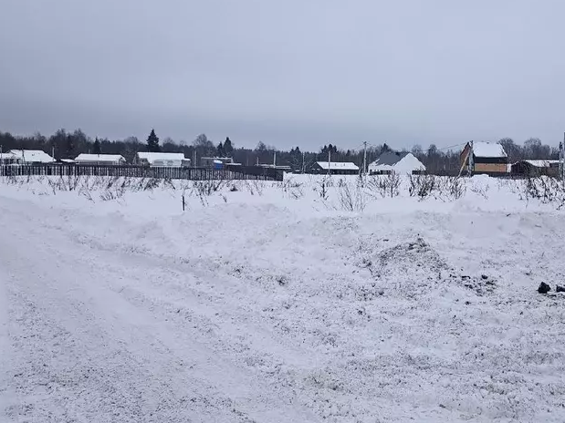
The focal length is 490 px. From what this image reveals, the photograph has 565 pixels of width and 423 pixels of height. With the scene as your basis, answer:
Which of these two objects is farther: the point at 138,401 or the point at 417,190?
the point at 417,190

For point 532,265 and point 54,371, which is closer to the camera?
point 54,371

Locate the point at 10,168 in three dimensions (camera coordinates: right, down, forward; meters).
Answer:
(-20.04, -3.31, 39.65)

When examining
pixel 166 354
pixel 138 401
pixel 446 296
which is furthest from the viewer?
pixel 446 296

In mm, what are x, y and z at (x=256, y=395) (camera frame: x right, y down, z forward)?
(-192, 1491, 4101)

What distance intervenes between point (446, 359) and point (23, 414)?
346 cm

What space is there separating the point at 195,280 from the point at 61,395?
3.46m

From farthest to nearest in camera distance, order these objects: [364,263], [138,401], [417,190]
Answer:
[417,190]
[364,263]
[138,401]

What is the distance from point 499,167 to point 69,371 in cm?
6783

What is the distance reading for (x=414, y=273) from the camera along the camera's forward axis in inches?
271

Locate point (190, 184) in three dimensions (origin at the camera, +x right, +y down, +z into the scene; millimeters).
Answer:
(-4234, -1290, 23955)

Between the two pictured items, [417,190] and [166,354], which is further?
[417,190]

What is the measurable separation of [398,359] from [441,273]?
2504mm

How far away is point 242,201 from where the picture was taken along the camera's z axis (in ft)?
37.9

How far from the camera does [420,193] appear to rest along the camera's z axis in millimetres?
12426

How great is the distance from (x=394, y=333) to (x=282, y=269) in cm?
276

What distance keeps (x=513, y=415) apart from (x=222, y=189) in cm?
1575

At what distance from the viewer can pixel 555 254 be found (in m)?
6.80

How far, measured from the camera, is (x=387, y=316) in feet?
18.6

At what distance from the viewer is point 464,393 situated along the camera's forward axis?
3.87 metres

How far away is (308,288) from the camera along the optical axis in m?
6.91

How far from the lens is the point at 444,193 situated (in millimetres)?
12168

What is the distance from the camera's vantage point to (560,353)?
14.5 feet
